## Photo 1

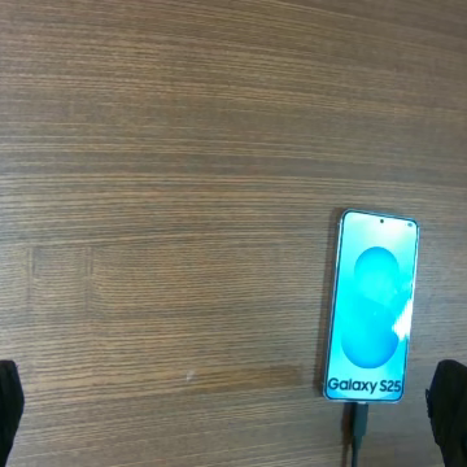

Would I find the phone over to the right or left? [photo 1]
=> Right.
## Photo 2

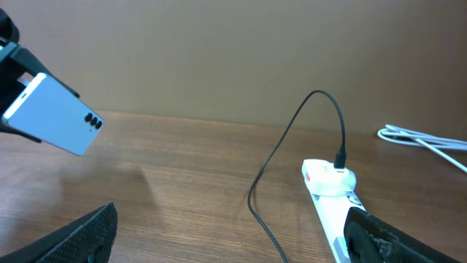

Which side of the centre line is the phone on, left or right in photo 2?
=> Left.
